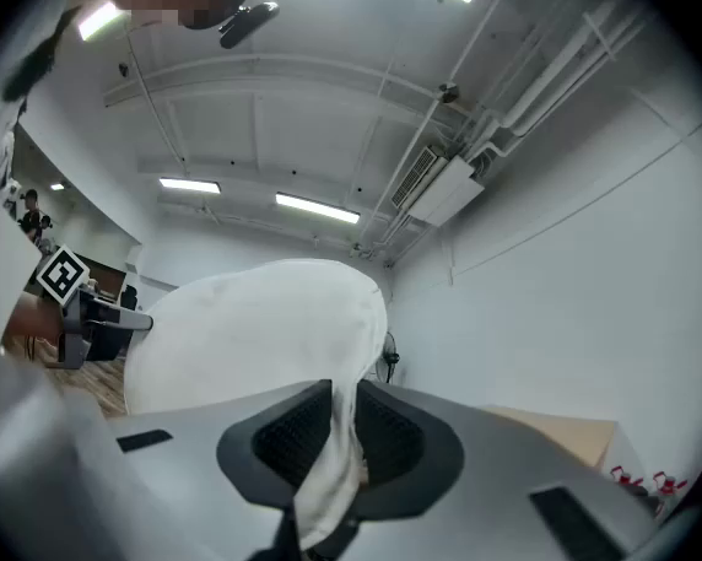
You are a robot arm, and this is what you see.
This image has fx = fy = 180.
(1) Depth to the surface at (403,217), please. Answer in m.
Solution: Roughly 2.749 metres.
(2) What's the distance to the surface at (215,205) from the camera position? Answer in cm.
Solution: The camera is 313.1 centimetres from the surface at (215,205).
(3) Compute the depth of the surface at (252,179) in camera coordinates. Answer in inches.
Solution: Close to 100.5 inches.
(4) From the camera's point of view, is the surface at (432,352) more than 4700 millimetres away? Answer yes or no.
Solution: No
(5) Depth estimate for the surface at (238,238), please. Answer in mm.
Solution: Looks like 3463 millimetres.
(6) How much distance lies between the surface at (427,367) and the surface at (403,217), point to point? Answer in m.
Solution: Approximately 2.168 metres.
